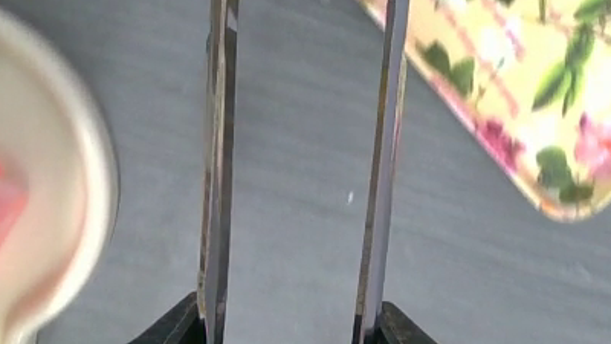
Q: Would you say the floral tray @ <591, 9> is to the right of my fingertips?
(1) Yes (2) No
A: 1
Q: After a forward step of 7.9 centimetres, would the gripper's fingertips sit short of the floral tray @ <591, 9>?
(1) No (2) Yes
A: 2
